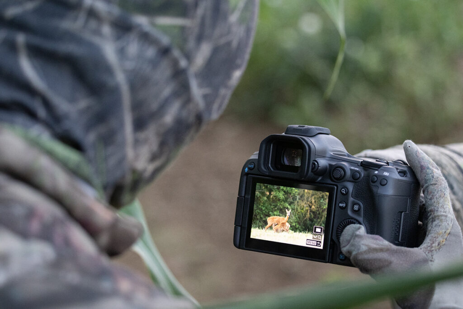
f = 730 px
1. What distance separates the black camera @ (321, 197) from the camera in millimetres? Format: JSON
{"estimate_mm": 545}
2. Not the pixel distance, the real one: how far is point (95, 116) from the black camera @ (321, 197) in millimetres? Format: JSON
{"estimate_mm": 239}
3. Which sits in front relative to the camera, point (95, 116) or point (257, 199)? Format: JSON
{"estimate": "point (95, 116)"}
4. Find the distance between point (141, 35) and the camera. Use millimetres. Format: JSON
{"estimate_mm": 355}
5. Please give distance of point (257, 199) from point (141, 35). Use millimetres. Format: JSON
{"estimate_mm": 221}
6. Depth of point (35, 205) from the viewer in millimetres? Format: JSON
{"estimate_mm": 326}
